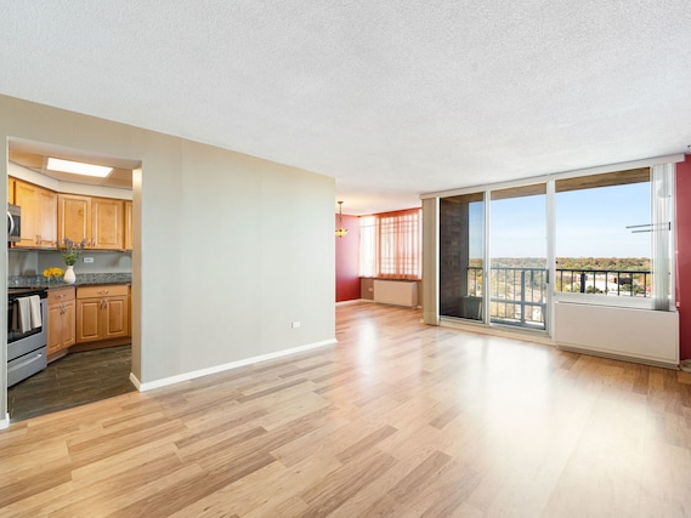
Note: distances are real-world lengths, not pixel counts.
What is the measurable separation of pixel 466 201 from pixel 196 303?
5077 mm

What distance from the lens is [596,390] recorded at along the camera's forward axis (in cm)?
330

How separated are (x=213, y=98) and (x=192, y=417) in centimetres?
267

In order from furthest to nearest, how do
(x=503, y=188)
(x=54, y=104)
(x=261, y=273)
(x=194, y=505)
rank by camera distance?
(x=503, y=188) → (x=261, y=273) → (x=54, y=104) → (x=194, y=505)

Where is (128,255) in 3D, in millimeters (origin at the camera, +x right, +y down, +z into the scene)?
(-3875, -63, 5302)

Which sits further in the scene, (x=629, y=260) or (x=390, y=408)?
(x=629, y=260)

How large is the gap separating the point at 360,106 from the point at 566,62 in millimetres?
1442

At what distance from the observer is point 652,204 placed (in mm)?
4229

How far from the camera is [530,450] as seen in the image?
2.23 m

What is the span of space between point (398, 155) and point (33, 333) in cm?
478

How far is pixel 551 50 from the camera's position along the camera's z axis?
1943 mm

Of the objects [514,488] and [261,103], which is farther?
[261,103]

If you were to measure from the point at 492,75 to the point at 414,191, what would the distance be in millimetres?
3944

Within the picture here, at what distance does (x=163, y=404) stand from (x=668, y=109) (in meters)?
5.20

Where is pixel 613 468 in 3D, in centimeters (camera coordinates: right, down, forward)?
(173, 136, 205)

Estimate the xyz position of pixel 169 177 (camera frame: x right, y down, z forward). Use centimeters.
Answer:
(-190, -87, 322)

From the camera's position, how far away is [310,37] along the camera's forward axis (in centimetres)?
179

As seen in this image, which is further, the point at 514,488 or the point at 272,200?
the point at 272,200

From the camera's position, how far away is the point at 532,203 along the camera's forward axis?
5262 millimetres

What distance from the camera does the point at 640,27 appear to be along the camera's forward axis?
69.5 inches

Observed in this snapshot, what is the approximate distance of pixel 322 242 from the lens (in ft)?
15.8

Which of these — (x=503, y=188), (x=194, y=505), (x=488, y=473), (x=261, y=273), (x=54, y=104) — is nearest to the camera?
(x=194, y=505)

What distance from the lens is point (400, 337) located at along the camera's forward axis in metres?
5.26
